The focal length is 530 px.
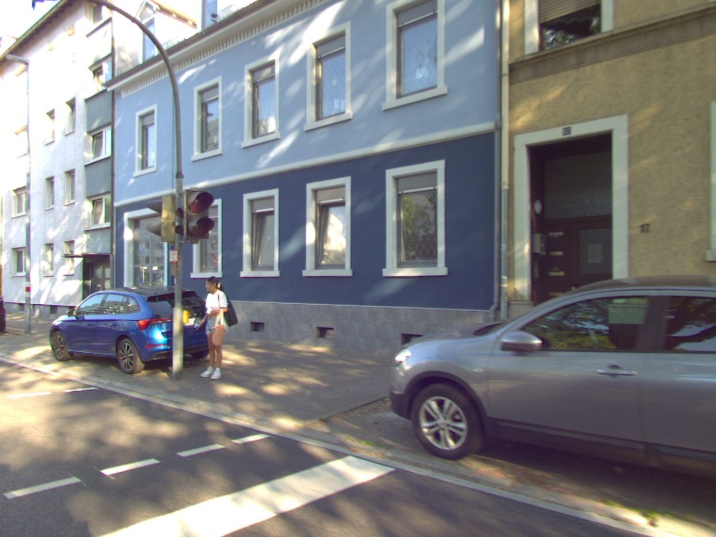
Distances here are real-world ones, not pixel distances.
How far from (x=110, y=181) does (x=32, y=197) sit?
7464 mm

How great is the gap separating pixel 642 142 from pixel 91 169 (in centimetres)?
1790

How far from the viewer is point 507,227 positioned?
924cm

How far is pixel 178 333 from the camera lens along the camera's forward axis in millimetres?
8207

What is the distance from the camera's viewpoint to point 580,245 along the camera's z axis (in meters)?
9.53

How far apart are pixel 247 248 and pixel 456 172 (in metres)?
5.98

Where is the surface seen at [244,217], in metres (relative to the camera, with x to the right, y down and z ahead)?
(-2.97, -1.30, 13.50)

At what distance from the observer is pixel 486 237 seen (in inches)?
374

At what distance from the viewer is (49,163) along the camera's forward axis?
2138 cm

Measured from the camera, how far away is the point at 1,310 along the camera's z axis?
15.6 m

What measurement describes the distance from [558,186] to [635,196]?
1.65m

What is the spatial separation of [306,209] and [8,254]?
65.0 feet

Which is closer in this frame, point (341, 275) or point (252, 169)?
point (341, 275)

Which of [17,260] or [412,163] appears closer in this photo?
[412,163]

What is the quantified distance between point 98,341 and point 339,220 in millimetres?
5994

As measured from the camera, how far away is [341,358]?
34.9 feet

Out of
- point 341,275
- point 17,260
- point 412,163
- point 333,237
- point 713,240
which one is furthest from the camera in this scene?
point 17,260

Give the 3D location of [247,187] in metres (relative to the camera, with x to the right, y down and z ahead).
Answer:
(-2.89, -2.04, 13.53)

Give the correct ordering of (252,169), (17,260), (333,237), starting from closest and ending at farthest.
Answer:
(333,237) → (252,169) → (17,260)

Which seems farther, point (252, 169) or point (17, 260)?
point (17, 260)

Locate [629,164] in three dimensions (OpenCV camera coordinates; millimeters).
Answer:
(3974, -1491, 8228)

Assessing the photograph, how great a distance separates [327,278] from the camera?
11763 mm

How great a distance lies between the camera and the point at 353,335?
36.6ft
